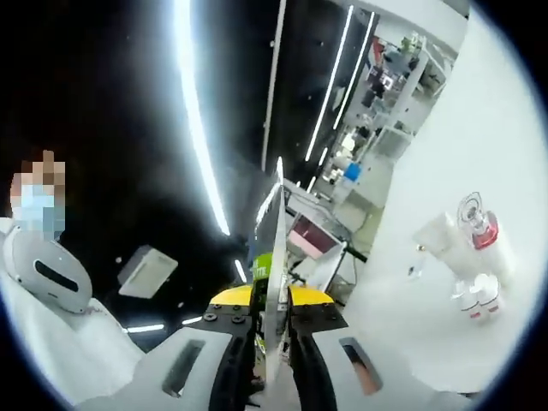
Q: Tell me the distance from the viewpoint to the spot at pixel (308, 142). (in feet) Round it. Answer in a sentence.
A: I'd estimate 16 feet.
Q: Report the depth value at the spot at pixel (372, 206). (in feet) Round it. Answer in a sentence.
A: The spot at pixel (372, 206) sits about 10 feet away.
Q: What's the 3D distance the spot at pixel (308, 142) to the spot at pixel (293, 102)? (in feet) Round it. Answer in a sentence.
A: The distance is about 5 feet.
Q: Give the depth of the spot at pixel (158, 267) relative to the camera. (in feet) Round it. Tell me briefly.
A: Approximately 8 feet.
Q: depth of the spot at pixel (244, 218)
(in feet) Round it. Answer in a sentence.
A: It's roughly 3 feet from the lens.
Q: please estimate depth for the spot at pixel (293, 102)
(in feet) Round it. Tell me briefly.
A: Roughly 11 feet.
